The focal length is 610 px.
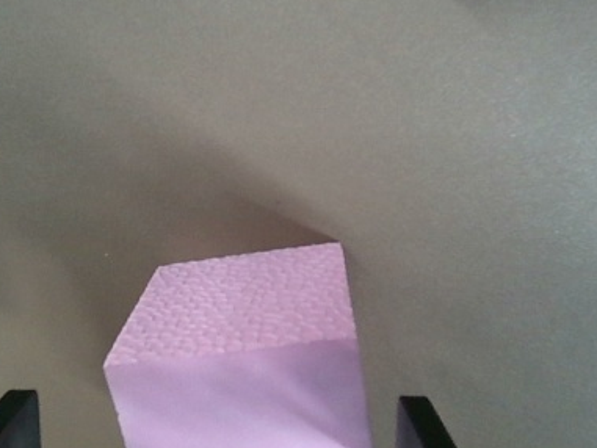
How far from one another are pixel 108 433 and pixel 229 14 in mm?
149

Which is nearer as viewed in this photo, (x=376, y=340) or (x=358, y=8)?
(x=358, y=8)

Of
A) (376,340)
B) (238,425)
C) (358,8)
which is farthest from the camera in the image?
(376,340)

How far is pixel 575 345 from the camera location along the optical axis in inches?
8.10

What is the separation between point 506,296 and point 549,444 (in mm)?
58

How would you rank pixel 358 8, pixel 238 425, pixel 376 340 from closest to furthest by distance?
1. pixel 238 425
2. pixel 358 8
3. pixel 376 340

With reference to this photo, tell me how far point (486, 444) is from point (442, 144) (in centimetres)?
10.7

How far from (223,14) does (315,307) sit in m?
0.09

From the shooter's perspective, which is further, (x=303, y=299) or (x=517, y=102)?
(x=517, y=102)

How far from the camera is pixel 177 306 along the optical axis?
161 millimetres

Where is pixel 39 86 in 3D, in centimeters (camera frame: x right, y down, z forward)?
(-7.8, -4.2, 17.7)

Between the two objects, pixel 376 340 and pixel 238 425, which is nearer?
pixel 238 425

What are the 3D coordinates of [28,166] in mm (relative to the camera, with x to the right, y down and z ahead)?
(-85, -18, 185)

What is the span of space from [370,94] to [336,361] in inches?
3.29

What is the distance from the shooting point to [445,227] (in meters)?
0.19

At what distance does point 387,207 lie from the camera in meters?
0.19

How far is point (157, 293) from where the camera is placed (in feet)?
0.57

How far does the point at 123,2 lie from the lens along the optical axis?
0.17m

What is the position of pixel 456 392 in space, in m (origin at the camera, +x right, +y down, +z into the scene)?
(0.053, 0.057, 0.211)

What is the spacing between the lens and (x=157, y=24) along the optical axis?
17.3 centimetres

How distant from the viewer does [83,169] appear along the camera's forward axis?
0.609 ft

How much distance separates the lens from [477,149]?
18.5 cm

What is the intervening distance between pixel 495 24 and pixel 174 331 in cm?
12.3
